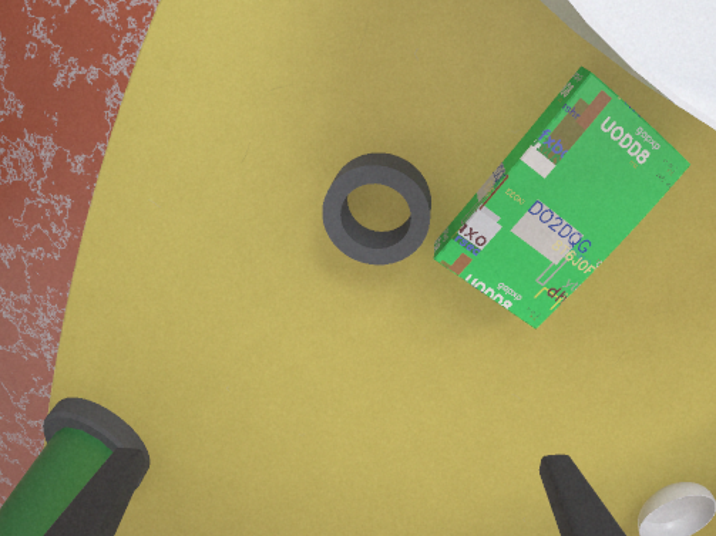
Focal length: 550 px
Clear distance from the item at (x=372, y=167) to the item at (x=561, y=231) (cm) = 0.9
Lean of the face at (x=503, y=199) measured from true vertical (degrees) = 90
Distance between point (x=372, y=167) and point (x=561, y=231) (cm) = 9.0
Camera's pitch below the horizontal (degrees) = 60
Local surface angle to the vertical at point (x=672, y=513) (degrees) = 89
